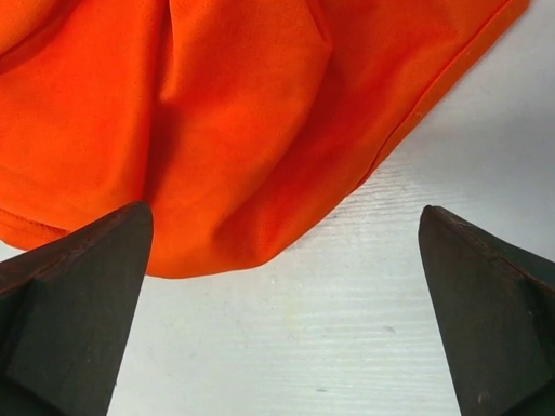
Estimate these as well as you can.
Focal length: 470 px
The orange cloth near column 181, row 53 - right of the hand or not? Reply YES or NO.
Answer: NO.
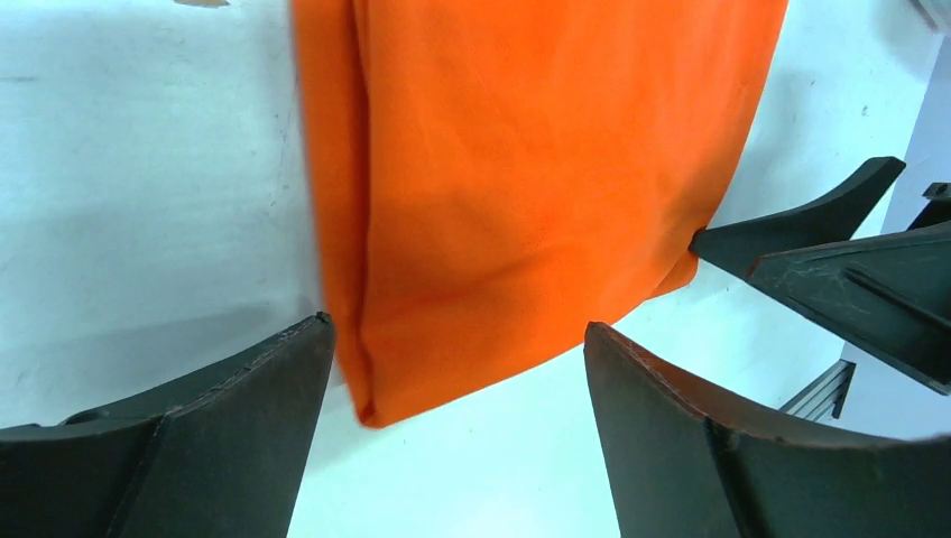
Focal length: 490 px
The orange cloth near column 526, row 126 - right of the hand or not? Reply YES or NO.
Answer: YES.
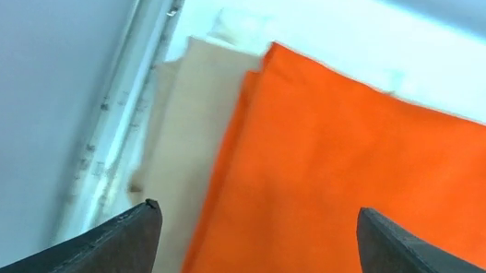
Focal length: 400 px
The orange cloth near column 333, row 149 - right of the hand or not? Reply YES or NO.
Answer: YES.
